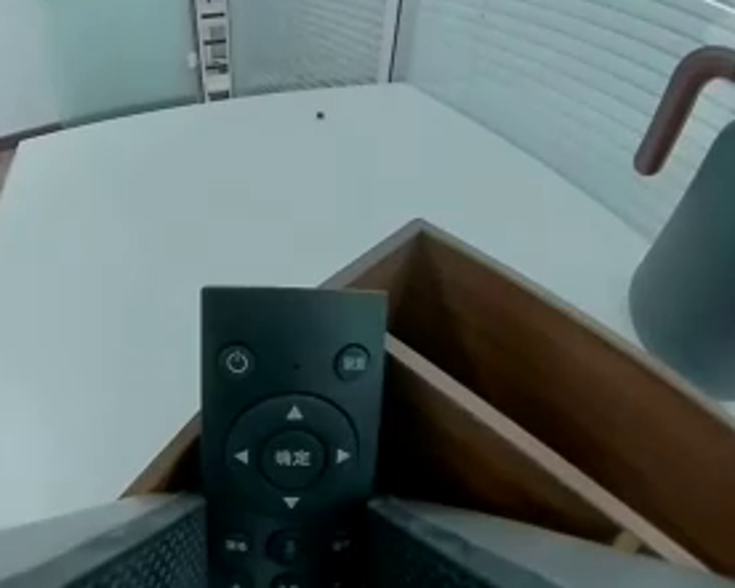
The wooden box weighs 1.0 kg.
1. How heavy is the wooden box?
1.0 kg
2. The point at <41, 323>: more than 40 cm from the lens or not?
no
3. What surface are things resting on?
Things are resting on a plain white tabletop.
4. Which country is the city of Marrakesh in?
Marrakesh is in Morocco.
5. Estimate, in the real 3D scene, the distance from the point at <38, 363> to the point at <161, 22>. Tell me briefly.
Just about 271.7 cm.
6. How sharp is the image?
The image is somewhat soft and low in resolution, with a cool tint.
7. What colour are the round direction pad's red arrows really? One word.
White
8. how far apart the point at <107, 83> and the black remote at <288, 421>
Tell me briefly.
~291.0 cm
